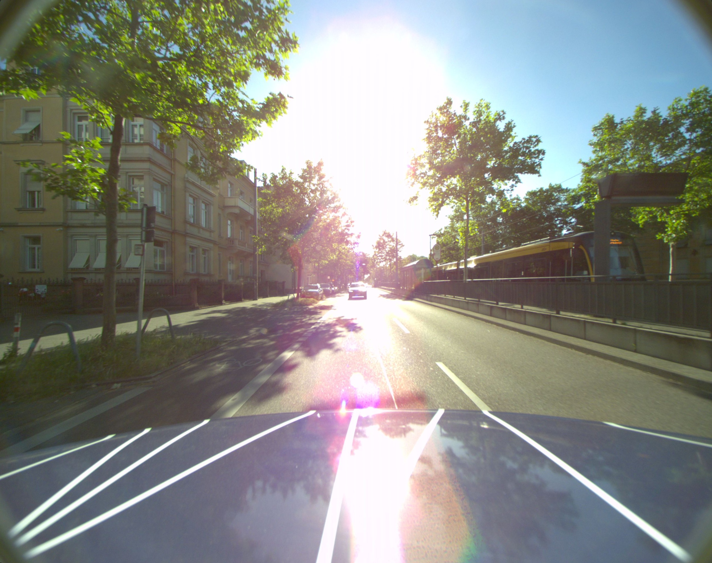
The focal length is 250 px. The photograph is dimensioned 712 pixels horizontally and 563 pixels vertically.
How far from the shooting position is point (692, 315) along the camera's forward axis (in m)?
3.82

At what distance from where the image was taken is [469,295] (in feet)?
38.4

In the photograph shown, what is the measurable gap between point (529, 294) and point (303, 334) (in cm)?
729

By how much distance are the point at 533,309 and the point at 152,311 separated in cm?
1807

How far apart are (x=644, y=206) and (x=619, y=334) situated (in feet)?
10.3

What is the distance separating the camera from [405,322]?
1089cm

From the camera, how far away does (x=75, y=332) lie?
8925 millimetres

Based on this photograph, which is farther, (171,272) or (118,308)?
(171,272)

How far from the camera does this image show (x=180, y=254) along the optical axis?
18.1 meters

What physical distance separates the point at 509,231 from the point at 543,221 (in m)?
8.80

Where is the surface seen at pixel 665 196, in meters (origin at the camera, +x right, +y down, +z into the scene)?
(6.91, -1.96, 5.61)

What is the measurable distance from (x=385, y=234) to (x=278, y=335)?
38.3 meters

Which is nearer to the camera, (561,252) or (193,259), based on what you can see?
(561,252)

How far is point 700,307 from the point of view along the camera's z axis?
3.77m

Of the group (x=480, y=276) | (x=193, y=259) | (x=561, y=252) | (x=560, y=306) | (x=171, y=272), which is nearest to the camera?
(x=560, y=306)

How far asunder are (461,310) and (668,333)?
26.7 ft

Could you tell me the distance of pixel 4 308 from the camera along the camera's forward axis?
33.4ft

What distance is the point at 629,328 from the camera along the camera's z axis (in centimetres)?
474

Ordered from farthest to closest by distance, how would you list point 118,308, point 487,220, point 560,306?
point 487,220, point 118,308, point 560,306

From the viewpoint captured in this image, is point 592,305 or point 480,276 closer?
point 592,305

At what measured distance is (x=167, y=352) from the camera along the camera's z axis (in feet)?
18.0

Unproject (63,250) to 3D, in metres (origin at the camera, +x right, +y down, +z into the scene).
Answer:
(-18.30, -2.08, 15.58)

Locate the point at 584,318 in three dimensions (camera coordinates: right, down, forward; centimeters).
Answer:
(518, 77, 570)
